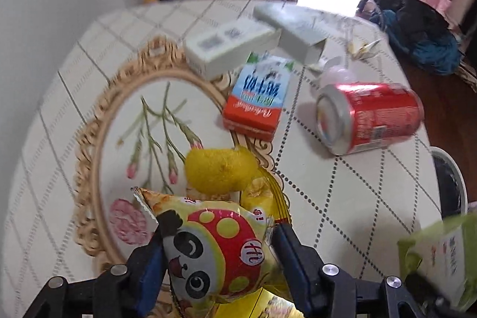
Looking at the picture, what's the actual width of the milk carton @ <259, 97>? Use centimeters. 4.9 centimeters.
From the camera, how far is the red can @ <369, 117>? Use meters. 0.157 meters.
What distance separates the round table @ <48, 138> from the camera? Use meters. 0.230 meters.
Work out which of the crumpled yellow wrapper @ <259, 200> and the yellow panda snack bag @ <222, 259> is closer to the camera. The yellow panda snack bag.
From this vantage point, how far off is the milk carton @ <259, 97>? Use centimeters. 19.9 centimeters.
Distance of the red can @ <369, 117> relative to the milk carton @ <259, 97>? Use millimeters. 100 millimeters.
